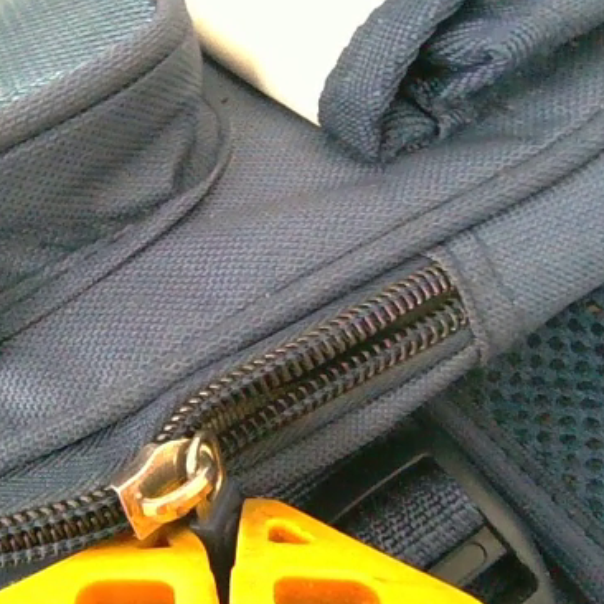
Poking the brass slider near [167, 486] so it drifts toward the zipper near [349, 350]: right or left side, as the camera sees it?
left

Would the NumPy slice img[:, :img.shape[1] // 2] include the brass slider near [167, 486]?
yes

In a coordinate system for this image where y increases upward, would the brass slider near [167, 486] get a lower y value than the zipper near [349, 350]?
yes

